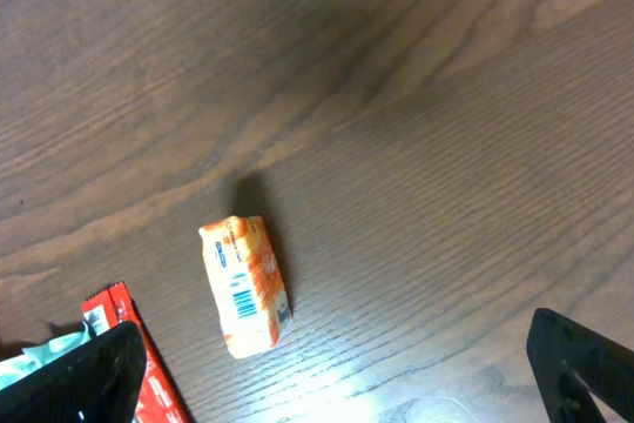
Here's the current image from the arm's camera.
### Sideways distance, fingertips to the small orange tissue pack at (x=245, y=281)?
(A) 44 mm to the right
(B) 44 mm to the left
(B)

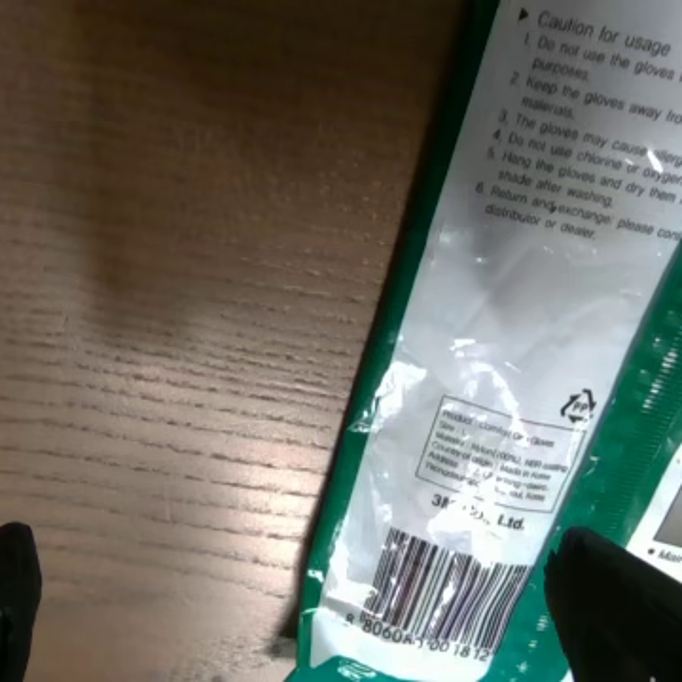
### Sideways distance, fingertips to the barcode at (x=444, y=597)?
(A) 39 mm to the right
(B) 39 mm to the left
(A)

